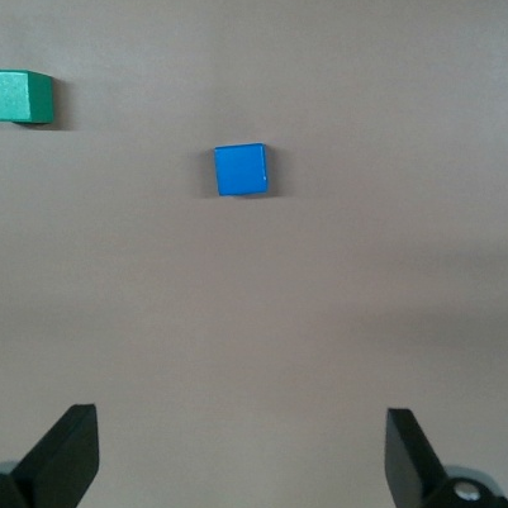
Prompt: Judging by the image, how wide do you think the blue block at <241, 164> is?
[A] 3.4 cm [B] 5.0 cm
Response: [B] 5.0 cm

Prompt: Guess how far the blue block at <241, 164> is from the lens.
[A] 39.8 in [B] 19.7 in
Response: [B] 19.7 in

